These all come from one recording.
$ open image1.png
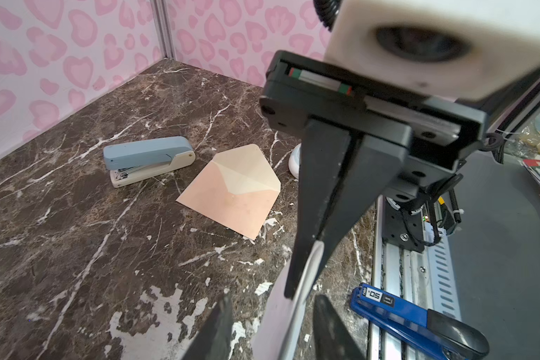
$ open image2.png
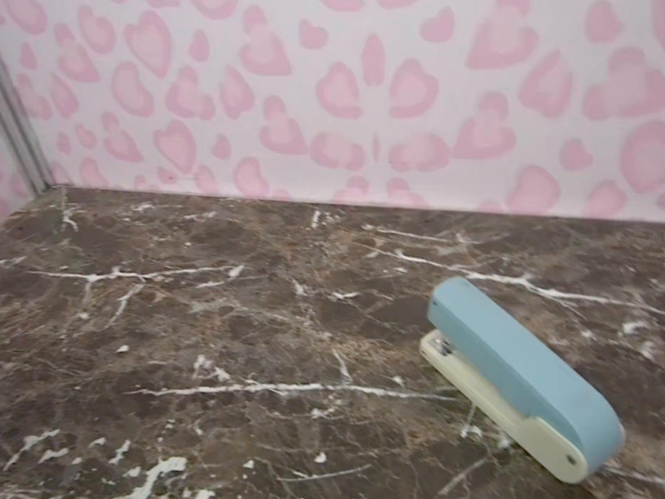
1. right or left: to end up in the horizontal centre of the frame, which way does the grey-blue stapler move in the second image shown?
left
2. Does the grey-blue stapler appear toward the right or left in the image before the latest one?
left
